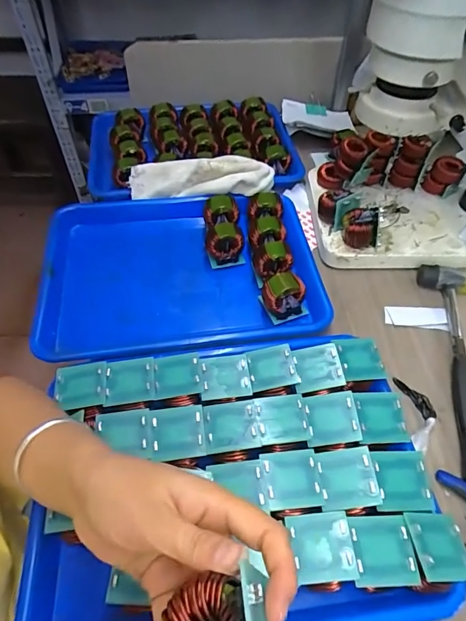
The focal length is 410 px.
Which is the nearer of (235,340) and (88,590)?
(88,590)

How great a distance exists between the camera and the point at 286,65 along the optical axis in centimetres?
74.6

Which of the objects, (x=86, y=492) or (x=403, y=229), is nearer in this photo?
(x=86, y=492)

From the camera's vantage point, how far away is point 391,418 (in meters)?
0.369

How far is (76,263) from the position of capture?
53.7 centimetres

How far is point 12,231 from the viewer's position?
78.36 inches

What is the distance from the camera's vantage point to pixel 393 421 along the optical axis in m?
0.368

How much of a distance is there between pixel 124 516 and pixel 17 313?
234.4 centimetres

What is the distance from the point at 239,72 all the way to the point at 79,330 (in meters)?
0.587

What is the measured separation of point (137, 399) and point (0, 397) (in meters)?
0.114

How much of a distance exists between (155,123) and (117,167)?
14.4cm

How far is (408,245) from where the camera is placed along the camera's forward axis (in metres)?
0.545

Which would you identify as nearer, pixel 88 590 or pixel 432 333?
pixel 88 590

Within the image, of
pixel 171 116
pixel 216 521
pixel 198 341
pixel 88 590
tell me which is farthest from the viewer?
pixel 171 116

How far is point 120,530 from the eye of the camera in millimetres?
200

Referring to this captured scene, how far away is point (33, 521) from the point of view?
0.997 ft

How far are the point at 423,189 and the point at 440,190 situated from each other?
22 mm

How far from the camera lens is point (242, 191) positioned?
58.5 cm

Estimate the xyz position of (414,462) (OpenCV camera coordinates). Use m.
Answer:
(0.151, 0.127, 0.340)

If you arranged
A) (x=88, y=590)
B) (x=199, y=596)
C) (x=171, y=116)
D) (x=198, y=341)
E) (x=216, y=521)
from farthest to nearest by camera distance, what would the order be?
(x=171, y=116) > (x=198, y=341) > (x=88, y=590) > (x=216, y=521) > (x=199, y=596)

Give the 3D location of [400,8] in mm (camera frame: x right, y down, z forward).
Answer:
(154, -279, 377)

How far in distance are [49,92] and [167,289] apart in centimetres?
129.3

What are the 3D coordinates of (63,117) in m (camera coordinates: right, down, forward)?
(-0.625, -0.712, 1.507)
